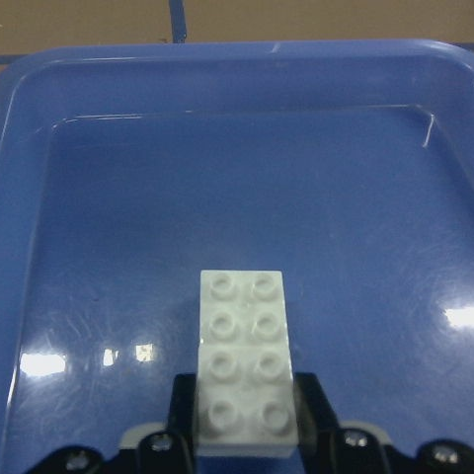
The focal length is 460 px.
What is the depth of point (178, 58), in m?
0.242
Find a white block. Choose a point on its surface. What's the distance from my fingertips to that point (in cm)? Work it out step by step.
Where the fingertips would meet: at (245, 402), depth ≈ 16.0 cm
White block: at (245, 405), depth ≈ 14.8 cm
Ahead = object depth − fingertip depth = 14.8 − 16.0 = -1.2 cm
Right of the fingertips ≈ -0.1 cm
Down from the fingertips ≈ -0.3 cm
Distance = √(ahead² + right² + down²) = √((-1.2)² + (-0.1)² + (-0.3)²) = 1.2 cm
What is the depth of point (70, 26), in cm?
31.5
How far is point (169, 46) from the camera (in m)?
0.247
